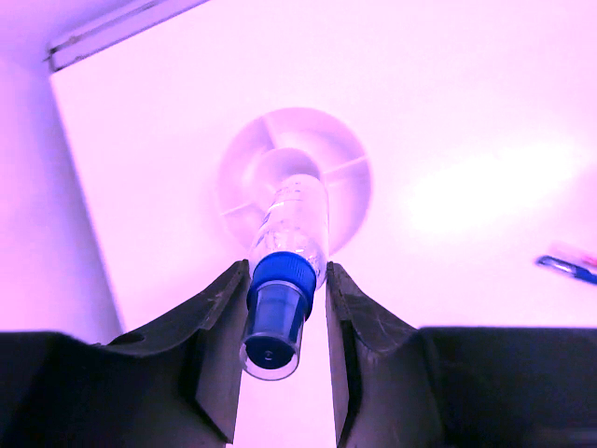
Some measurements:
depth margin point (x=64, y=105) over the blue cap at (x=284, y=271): 0.349 meters
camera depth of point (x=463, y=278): 0.393 meters
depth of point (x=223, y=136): 0.438 meters
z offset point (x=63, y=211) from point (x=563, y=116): 0.140 meters
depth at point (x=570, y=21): 0.381 meters
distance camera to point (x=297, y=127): 0.339 meters
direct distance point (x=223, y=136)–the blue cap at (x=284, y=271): 0.350 meters
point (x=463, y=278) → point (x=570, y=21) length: 0.294 meters
